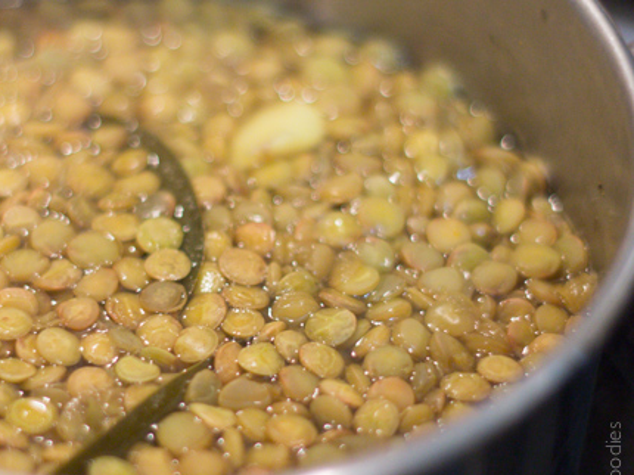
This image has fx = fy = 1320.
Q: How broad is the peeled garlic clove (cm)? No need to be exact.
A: Around 1 centimetre.
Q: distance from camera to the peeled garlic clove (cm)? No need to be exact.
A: Around 25 centimetres.
